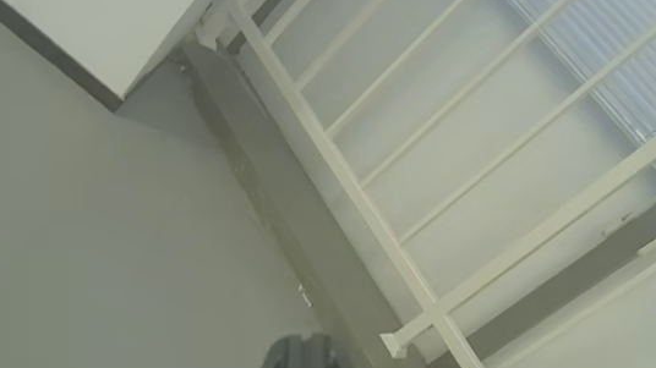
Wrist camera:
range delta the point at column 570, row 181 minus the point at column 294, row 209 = -20 cm
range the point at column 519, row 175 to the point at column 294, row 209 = 48 cm
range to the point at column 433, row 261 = 126 cm
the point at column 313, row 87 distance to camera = 146 cm
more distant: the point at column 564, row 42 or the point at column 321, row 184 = The point at column 321, row 184
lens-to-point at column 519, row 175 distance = 119 cm
